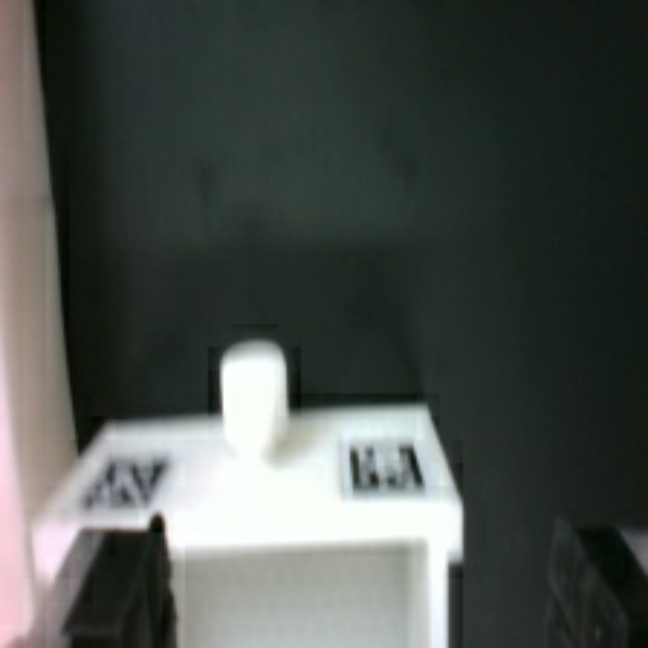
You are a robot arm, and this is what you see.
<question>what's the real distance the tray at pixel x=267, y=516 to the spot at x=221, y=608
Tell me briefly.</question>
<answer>roughly 64 mm</answer>
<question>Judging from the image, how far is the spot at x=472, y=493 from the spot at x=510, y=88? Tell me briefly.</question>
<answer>Just about 79 mm.</answer>
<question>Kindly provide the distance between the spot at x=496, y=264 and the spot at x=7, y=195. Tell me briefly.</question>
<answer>Roughly 152 mm.</answer>
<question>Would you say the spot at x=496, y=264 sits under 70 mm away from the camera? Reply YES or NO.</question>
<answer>NO.</answer>
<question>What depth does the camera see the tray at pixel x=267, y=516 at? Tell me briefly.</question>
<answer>Roughly 120 mm.</answer>
